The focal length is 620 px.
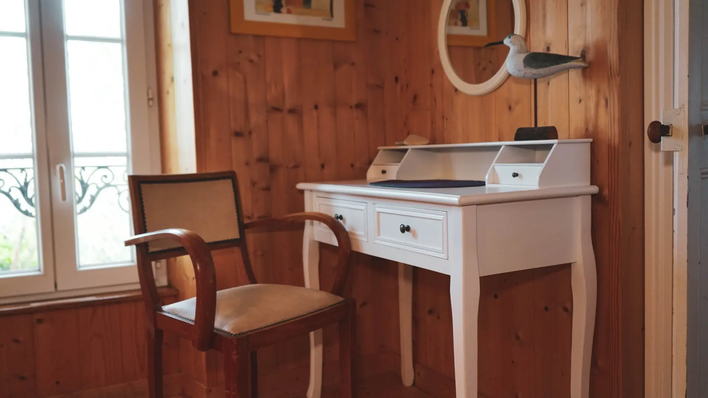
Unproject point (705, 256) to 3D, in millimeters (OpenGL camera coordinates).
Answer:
(948, -154, -1657)

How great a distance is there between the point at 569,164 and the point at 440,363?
1.11 meters

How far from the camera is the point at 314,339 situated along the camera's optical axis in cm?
236

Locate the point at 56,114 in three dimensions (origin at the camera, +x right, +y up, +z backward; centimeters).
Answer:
(-116, 33, -239)

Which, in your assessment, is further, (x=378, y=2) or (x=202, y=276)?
(x=378, y=2)

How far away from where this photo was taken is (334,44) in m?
2.58

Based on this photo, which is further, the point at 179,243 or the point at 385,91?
the point at 385,91

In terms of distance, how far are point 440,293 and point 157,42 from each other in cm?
155

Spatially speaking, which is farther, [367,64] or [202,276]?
[367,64]

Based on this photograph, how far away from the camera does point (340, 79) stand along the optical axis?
2605mm

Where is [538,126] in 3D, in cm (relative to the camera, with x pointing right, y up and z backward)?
(57, 22, -190)

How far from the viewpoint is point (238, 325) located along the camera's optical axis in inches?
66.3

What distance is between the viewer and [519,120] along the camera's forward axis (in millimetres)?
2021

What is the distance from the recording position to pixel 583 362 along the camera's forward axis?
176 centimetres

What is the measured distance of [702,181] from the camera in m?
1.66

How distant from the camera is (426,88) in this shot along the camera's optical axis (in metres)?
2.48

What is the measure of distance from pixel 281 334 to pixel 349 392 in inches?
15.6

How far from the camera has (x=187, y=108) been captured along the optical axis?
7.72 ft

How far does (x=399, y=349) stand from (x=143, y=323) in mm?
1083

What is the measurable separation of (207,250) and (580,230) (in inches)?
41.3

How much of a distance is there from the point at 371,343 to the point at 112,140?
4.54 feet
